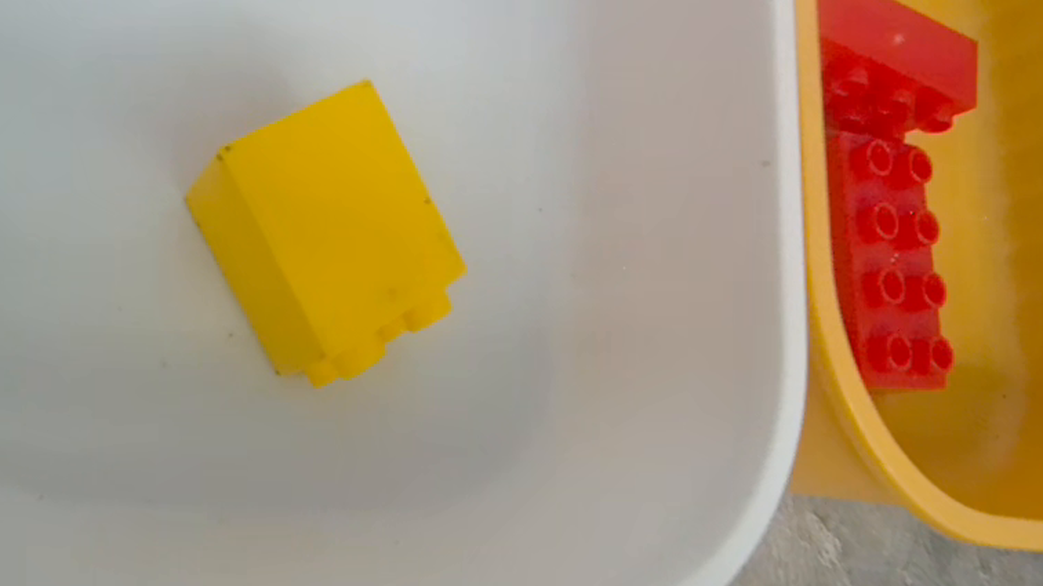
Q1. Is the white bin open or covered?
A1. Open

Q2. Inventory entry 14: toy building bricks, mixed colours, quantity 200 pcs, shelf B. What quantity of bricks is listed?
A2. 200 pcs

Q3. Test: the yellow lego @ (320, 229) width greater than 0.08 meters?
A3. no

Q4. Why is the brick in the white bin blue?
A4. The brick in the white bin is yellow, not blue.

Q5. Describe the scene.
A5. A yellow toy brick lies in a white plastic bin. Beside it is a yellow-orange bin holding red toy bricks, and a bit of rough grey surface shows below.

